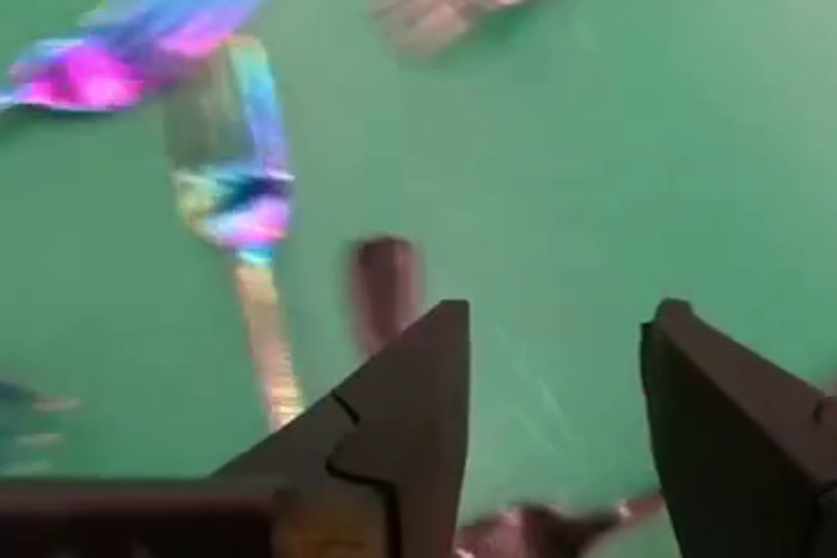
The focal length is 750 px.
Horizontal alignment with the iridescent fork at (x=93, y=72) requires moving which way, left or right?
To center on the iridescent fork at (x=93, y=72), the arm must translate left.
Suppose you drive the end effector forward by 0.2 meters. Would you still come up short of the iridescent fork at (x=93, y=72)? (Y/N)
N
